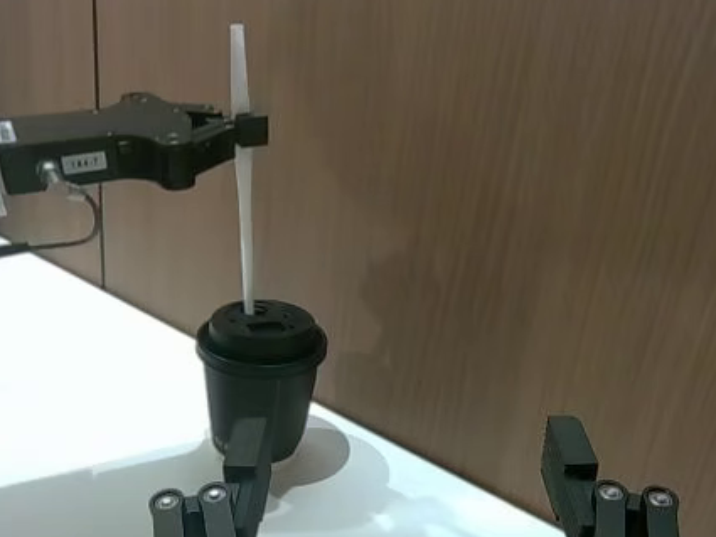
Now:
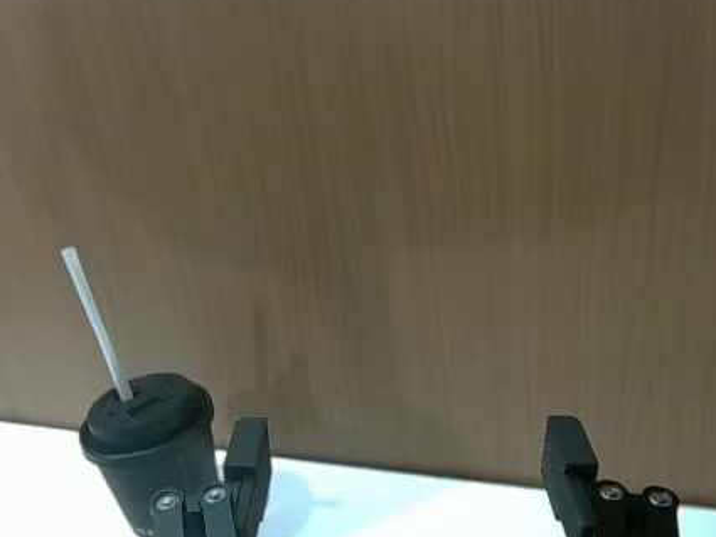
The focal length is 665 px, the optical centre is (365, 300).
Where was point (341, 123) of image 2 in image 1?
[548, 111]
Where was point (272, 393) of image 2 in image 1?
[383, 362]
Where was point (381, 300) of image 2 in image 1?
[525, 304]
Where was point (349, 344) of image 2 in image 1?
[477, 339]
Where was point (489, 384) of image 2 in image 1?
[608, 429]
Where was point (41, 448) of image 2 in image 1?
[159, 341]
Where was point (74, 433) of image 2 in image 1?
[192, 340]
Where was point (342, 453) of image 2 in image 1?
[430, 447]
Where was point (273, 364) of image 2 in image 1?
[395, 334]
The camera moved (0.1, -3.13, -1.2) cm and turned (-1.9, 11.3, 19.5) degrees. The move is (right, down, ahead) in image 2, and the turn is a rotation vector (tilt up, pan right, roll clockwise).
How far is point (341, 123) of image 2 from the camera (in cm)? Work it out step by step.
Match in image 1: (548, 111)
Lens distortion: small
Without the rotation = (548, 111) rotated by (1.9, -11.3, -19.5) degrees = (341, 64)
Disparity in y = 64 - 123 = -59 px
Pixels from centre = 64 - 300 = -236 px
Depth = (focal length * move down - pixels from centre * move ahead) / disparity = (665 * (-3.13) - (-236) * (-1.2)) / (-59) = (-2081.45 - 283.2) / (-59) = -2364.65 / (-59) = 40.1 cm
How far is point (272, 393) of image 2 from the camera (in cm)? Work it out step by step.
Match in image 1: (383, 362)
Lens distortion: small
Without the rotation = (383, 362) rotated by (1.9, -11.3, -19.5) degrees = (270, 353)
Disparity in y = 353 - 393 = -40 px
Pixels from centre = 353 - 300 = 53 px
Depth = (focal length * move down - pixels from centre * move ahead) / disparity = (665 * (-3.13) - 53 * (-1.2)) / (-40) = (-2081.45 - (-63.6)) / (-40) = -2017.85 / (-40) = 50.4 cm
